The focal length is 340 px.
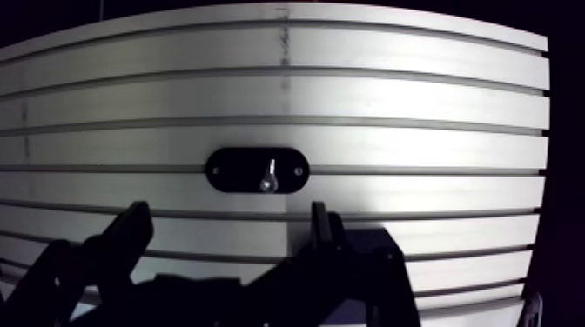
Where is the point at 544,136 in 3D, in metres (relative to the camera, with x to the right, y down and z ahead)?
(0.325, -0.047, 0.331)

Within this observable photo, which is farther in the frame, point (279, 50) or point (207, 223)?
point (207, 223)

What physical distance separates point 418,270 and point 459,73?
0.747 ft

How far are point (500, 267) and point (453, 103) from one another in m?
0.219

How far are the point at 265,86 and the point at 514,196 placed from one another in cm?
32.0

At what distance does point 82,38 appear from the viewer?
0.318 m

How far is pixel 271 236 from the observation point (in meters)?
0.351

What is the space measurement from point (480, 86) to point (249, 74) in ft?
0.844

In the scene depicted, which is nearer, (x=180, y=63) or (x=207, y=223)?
(x=180, y=63)

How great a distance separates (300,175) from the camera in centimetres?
32.9

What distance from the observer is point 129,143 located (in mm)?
339

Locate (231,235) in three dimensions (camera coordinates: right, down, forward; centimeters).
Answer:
(-6.1, 6.7, 35.2)

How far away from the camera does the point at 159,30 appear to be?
32.2cm

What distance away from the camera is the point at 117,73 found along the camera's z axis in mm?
325

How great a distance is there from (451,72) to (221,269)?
1.094ft

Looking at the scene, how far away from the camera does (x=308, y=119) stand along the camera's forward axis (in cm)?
33.6

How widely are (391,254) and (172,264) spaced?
308 millimetres

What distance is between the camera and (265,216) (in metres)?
0.354

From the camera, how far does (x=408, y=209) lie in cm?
34.3

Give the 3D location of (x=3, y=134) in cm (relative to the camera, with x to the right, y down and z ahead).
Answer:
(-40.7, -5.5, 34.4)
